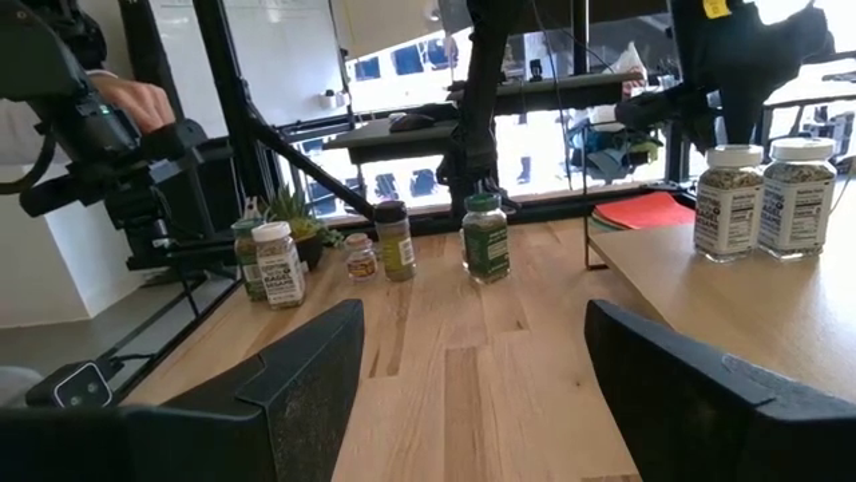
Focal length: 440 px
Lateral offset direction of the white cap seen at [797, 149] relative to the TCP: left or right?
Easy: right.
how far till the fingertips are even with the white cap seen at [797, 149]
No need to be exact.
Around 29 centimetres to go.
